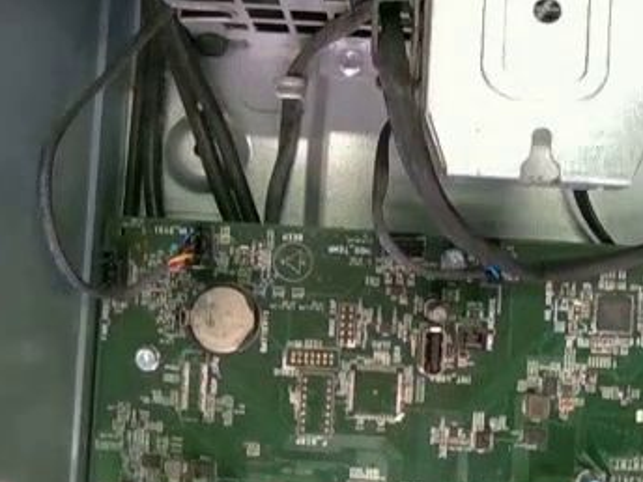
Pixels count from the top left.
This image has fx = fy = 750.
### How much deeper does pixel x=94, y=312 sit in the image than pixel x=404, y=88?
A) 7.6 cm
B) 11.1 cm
A) 7.6 cm

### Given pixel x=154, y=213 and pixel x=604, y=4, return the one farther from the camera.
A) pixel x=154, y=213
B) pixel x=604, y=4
A) pixel x=154, y=213

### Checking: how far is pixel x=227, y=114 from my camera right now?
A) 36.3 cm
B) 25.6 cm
B) 25.6 cm

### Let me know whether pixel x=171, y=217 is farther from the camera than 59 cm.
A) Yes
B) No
B) No

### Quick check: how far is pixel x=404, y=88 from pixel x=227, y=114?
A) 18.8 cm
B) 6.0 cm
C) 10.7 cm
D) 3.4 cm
C) 10.7 cm

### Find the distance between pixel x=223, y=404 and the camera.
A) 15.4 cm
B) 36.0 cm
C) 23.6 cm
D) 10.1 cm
C) 23.6 cm

